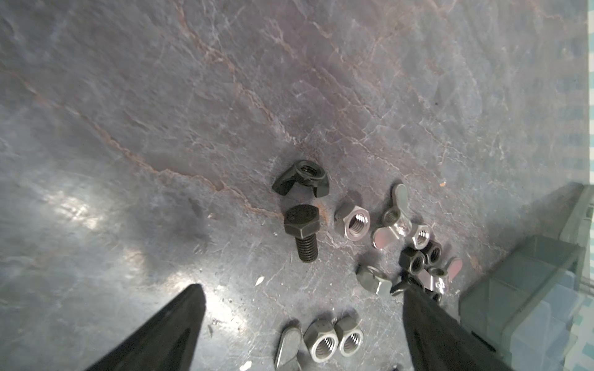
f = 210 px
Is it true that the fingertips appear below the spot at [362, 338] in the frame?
no
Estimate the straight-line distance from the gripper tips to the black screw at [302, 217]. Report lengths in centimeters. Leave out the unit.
4.3
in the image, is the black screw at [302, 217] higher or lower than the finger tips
higher
